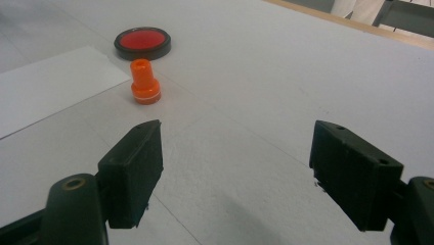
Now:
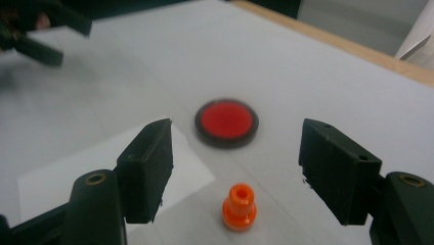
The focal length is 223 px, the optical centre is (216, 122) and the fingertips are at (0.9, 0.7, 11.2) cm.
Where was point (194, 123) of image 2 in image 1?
[113, 43]
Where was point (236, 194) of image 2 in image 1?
[135, 64]
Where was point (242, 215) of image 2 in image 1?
[145, 85]
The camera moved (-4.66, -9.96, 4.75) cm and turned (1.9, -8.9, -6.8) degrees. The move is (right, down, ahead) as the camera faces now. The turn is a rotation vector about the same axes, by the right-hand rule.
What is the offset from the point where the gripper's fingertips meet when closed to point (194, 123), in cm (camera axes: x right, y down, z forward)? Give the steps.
Same point in image 1: (113, 43)
Lens distortion: small
With the camera's turn undone = (113, 43) rotated by (-1.9, 8.9, 6.8) degrees = (162, 46)
Parallax in y = 46 - 123 = -77 px
Pixels from centre = 46 - 122 = -76 px
Depth = (focal length × move down - pixels from centre × move ahead) / parallax = (223 × (-9.96) - (-76) × 4.75) / (-77) = (-2221.08 - (-361)) / (-77) = -1860.08 / (-77) = 24.2 cm
Right of the camera = (x - centre x) × depth / focal length = (194 - 216) × 24.2 / 223 = -2.4 cm
Down from the camera = (y - centre y) × depth / focal length = (123 - 122) × 24.2 / 223 = 0.1 cm
From the fingertips = (right, down, depth) - fingertips = (-2.4, 0.1, 24.2) - (0.9, 0.7, 11.2) = (-3.3, -0.6, 13.0) cm
Would the fingertips close on that exact spot? no
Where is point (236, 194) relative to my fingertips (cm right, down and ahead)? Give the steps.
Same point in image 1: (135, 64)
Lens distortion: small
With the camera's turn undone = (135, 64) rotated by (-1.9, 8.9, 6.8) degrees = (179, 67)
Parallax in y = 67 - 194 = -127 px
Pixels from centre = 67 - 122 = -55 px
Depth = (focal length × move down - pixels from centre × move ahead) / parallax = (223 × (-9.96) - (-55) × 4.75) / (-127) = (-2221.08 - (-261.25)) / (-127) = -1959.83 / (-127) = 15.4 cm
Right of the camera = (x - centre x) × depth / focal length = (236 - 216) × 15.4 / 223 = 1.4 cm
Down from the camera = (y - centre y) × depth / focal length = (194 - 122) × 15.4 / 223 = 5.0 cm
From the fingertips = (right, down, depth) - fingertips = (1.4, 5.0, 15.4) - (0.9, 0.7, 11.2) = (0.5, 4.3, 4.2) cm
Would the fingertips close on that exact spot? no
